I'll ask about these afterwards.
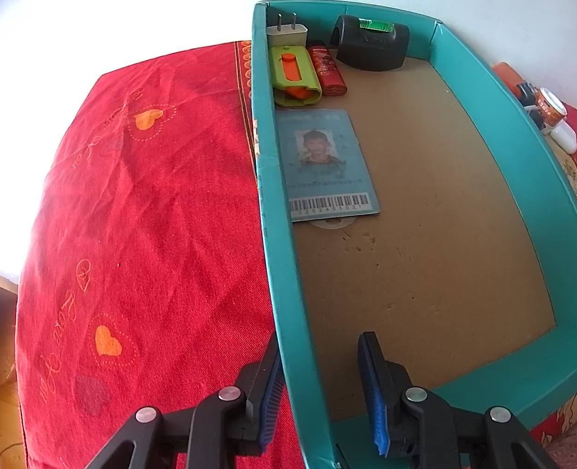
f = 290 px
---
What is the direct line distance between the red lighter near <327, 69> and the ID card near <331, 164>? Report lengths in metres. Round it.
0.08
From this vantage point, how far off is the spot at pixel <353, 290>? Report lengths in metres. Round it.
0.13
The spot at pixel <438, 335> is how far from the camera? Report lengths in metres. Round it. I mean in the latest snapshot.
0.12
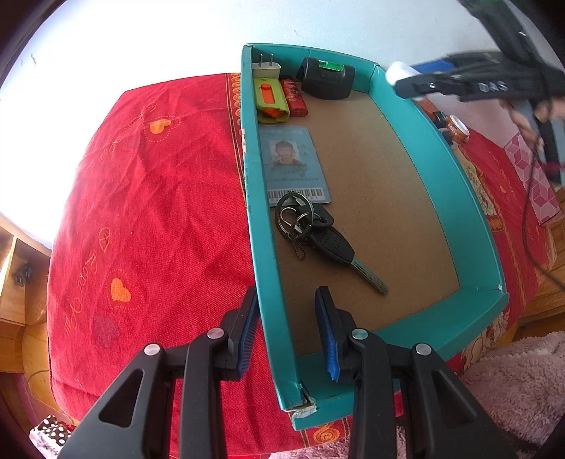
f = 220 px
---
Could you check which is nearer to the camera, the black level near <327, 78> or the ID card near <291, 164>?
ID card
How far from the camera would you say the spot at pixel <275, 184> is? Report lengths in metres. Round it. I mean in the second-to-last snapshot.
0.10
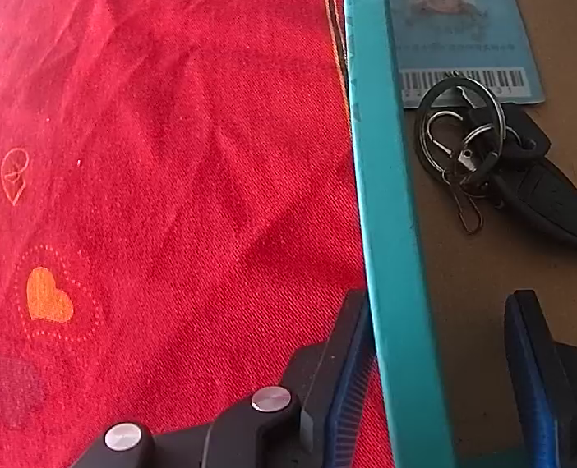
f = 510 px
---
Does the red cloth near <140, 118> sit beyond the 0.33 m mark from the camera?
no
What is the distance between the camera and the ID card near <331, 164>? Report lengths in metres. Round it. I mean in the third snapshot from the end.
0.15
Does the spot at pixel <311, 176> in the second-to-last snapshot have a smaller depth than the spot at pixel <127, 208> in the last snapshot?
no
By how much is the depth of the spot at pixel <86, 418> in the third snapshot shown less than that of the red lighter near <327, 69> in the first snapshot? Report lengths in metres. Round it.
0.06
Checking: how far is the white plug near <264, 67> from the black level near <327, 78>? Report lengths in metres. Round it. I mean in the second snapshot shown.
0.08
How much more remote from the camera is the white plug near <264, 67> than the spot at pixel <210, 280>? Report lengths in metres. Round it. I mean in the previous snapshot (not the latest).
0.06
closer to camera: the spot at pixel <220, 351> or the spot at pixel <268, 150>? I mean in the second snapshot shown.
spot at pixel <220, 351>
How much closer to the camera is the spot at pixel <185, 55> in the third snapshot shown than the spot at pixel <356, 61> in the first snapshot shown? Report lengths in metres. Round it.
0.05
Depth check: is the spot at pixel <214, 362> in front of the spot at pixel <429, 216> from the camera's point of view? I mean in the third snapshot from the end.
yes
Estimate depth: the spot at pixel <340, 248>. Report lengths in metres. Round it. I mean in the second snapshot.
0.15
